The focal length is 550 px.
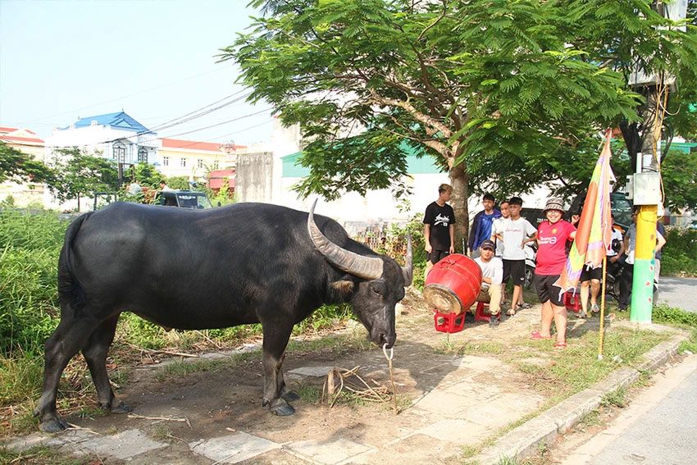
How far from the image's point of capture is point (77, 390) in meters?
4.75

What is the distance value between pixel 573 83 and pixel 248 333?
15.7ft

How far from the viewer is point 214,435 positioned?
4031 mm

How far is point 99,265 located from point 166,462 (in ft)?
5.04

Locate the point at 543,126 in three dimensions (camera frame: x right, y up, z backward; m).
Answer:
(2.87, 1.56, -8.16)

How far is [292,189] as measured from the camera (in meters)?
10.4

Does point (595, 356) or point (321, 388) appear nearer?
point (321, 388)

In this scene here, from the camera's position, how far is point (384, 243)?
10539 millimetres

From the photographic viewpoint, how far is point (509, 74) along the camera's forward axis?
6262 millimetres

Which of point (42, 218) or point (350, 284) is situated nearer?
point (350, 284)

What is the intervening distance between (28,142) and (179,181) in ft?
104

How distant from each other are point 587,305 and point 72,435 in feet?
26.7

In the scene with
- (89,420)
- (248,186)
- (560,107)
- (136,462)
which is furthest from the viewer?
(248,186)

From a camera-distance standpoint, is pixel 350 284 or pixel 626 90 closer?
pixel 350 284

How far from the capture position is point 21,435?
12.9 feet

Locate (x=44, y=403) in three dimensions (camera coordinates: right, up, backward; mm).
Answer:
(-2219, -1251, -4035)

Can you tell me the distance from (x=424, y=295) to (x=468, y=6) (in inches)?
145

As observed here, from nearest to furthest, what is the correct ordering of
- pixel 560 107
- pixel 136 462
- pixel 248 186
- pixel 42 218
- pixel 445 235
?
1. pixel 136 462
2. pixel 560 107
3. pixel 42 218
4. pixel 445 235
5. pixel 248 186

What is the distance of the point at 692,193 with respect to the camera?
1495 cm

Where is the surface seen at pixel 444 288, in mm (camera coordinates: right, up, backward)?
(1259, -735, -7285)

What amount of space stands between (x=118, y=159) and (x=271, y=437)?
146 feet

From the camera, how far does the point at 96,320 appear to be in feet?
13.7

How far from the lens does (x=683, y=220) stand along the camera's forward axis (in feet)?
93.6
